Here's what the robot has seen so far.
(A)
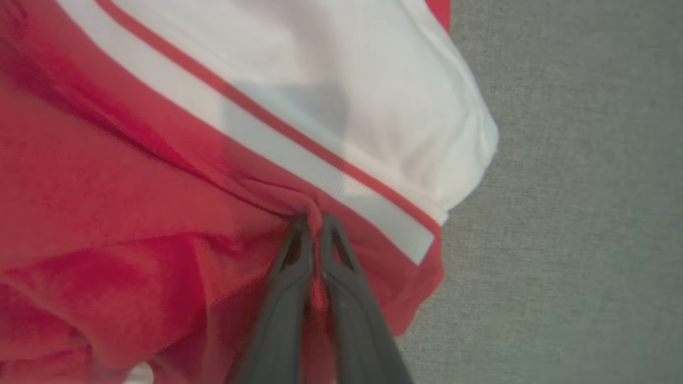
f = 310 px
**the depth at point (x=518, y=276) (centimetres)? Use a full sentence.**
From the viewpoint of this photo, point (x=518, y=276) is 17.4 centimetres away.

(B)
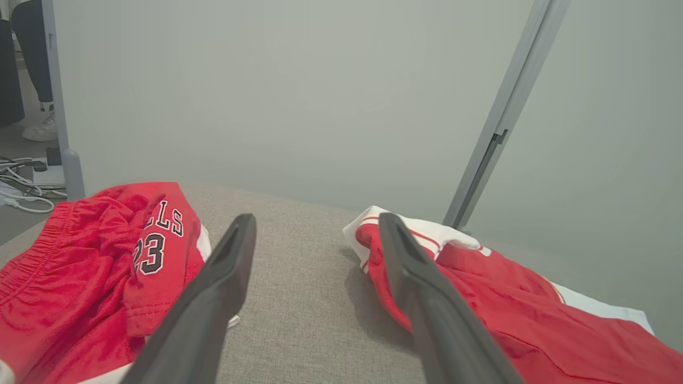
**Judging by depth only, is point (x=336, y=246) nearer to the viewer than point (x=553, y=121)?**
Yes.

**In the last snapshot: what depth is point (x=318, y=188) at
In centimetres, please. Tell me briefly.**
Point (x=318, y=188) has a depth from the camera of 75.2 centimetres.

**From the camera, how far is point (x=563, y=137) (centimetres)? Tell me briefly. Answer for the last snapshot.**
The z-distance from the camera to point (x=563, y=137) is 71.9 centimetres.

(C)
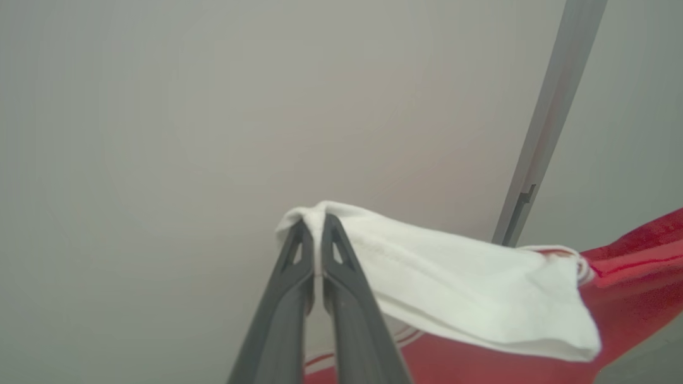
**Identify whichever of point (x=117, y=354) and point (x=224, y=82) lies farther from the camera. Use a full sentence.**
Of point (x=117, y=354) and point (x=224, y=82), the one farther from the camera is point (x=117, y=354).

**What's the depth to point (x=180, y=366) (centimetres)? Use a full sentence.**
In this image, the depth of point (x=180, y=366) is roughly 38.9 centimetres.

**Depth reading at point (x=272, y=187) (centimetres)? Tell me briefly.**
The camera sees point (x=272, y=187) at a depth of 33.1 centimetres.

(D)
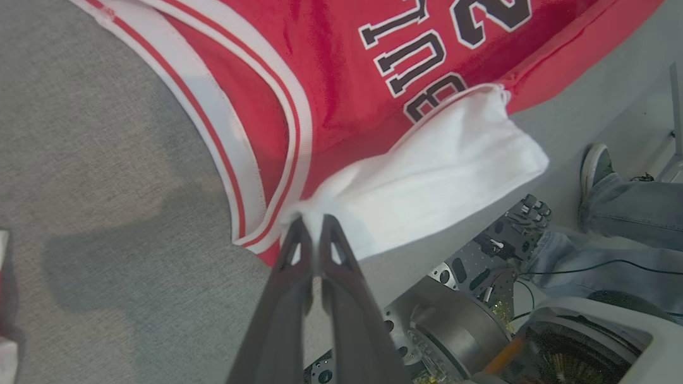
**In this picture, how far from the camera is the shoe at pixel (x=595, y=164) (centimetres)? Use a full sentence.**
The shoe at pixel (x=595, y=164) appears at a camera distance of 85.7 centimetres.

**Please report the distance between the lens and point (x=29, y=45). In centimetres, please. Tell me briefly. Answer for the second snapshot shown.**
Along the camera's viewing axis, point (x=29, y=45) is 109.3 centimetres out.

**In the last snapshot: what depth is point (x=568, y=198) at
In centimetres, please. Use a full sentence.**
As far as I can tell, point (x=568, y=198) is 86.8 centimetres from the camera.

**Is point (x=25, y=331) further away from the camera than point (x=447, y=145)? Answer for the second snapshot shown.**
No.

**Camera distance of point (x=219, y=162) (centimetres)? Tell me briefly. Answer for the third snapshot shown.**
The camera sees point (x=219, y=162) at a depth of 29.8 centimetres.

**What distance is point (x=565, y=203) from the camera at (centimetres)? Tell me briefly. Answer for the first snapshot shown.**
The distance from the camera to point (x=565, y=203) is 17.4 centimetres.

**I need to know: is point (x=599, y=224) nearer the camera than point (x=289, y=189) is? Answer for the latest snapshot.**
No.

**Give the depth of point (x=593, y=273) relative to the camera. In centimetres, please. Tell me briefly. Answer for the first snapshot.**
In camera coordinates, point (x=593, y=273) has a depth of 18.3 centimetres.

